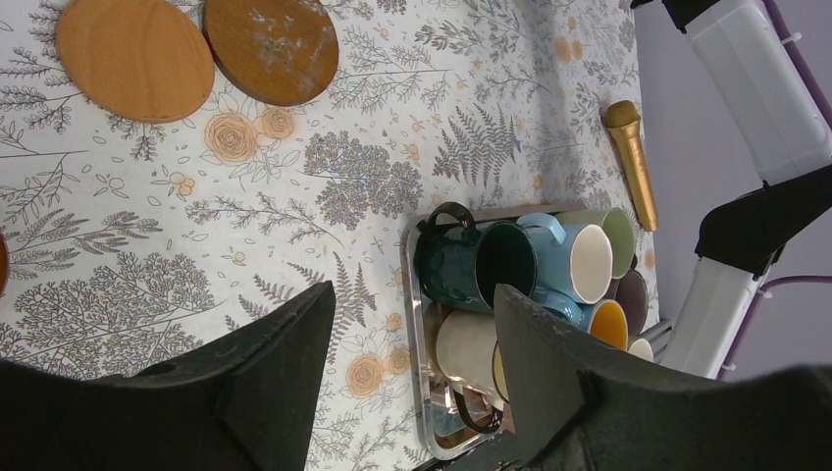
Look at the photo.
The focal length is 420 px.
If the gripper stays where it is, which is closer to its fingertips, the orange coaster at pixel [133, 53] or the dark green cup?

The dark green cup

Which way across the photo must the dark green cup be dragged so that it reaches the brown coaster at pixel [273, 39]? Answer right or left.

Left

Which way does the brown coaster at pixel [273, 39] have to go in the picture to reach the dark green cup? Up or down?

Down

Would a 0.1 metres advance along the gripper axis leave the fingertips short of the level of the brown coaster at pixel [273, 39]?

Yes

